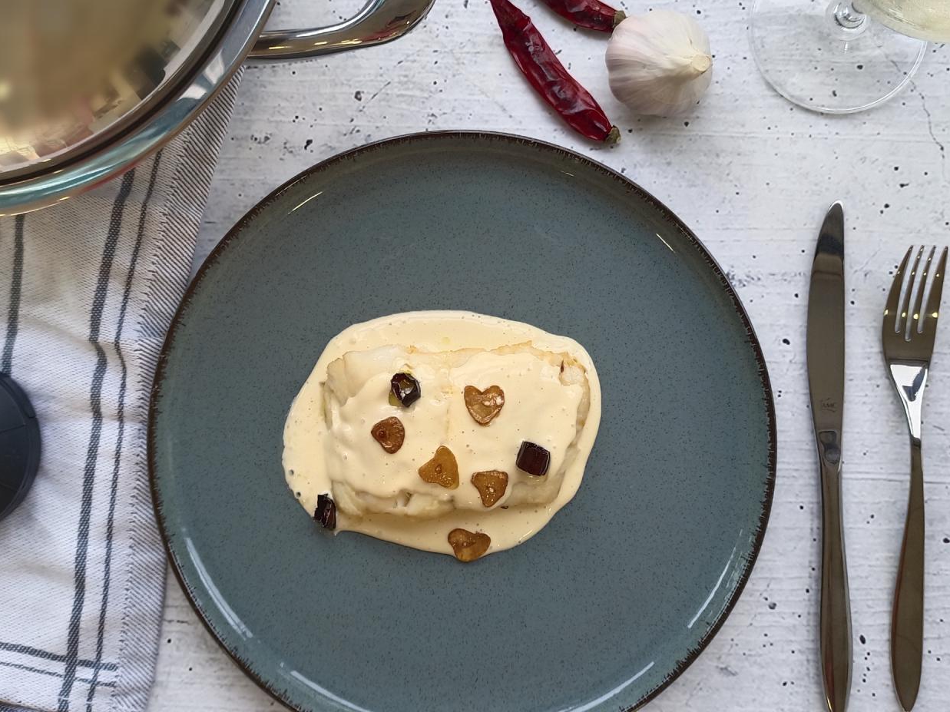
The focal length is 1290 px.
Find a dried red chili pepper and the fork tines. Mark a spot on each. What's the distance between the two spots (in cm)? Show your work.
Dried red chili pepper: at (551, 73), depth: about 55.6 cm
Fork tines: at (915, 301), depth: about 55.6 cm
Gap across the image: about 18.6 cm
Depth gap = 55.6 - 55.6 = 0.0 cm
Distance = sqrt(gap across the image^2 + depth gap^2) = sqrt(18.6^2 + 0.0^2) = 18.6 cm
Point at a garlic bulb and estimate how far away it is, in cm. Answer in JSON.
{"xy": [660, 62], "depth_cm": 53.3}
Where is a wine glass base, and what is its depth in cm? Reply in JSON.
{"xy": [825, 40], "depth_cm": 56.5}
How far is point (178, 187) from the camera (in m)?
0.54
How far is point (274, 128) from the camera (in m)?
0.56
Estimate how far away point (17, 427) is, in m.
0.52
